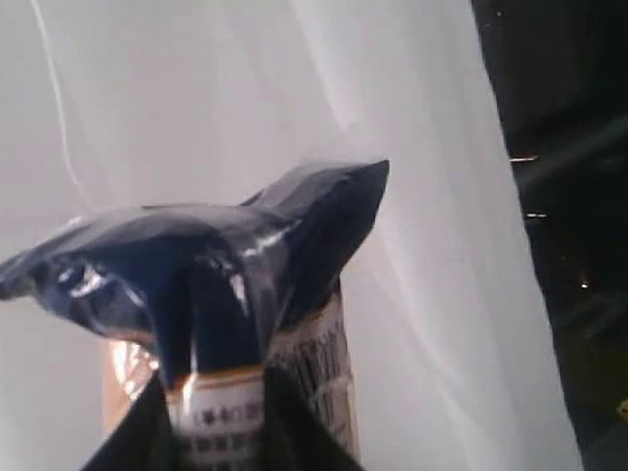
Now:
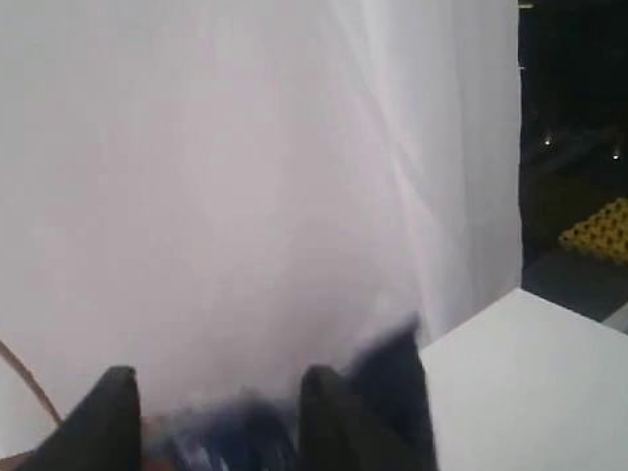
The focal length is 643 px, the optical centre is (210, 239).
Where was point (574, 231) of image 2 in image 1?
out of view
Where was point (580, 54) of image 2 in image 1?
[593, 224]
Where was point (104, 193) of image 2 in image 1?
hidden
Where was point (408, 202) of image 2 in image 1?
[458, 437]
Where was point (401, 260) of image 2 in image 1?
out of view
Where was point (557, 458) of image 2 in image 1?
out of view
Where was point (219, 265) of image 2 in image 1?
out of view
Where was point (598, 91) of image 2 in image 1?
[620, 256]
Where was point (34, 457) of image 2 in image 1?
on the gripper
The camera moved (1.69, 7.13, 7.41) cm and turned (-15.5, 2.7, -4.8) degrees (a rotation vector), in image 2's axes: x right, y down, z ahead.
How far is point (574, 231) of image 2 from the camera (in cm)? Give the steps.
Same point in image 1: out of view, so can't triangulate
Estimated depth ≈ 241.7 cm
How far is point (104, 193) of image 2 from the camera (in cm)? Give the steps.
Same point in image 1: hidden, so can't triangulate
Estimated depth ≈ 48.3 cm
